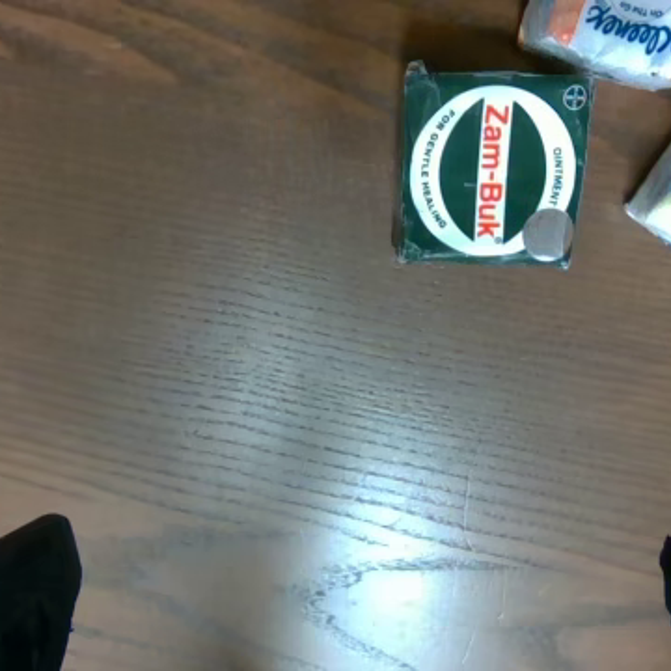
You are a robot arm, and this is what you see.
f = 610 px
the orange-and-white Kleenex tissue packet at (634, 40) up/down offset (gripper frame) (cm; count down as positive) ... -7.3
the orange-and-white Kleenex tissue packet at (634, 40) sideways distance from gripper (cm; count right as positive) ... 8.4
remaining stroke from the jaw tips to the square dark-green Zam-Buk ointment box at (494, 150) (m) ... 0.136
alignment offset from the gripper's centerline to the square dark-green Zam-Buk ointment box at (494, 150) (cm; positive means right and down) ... 4.4, -4.0
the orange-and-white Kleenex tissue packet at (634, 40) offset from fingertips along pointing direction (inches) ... 5.4
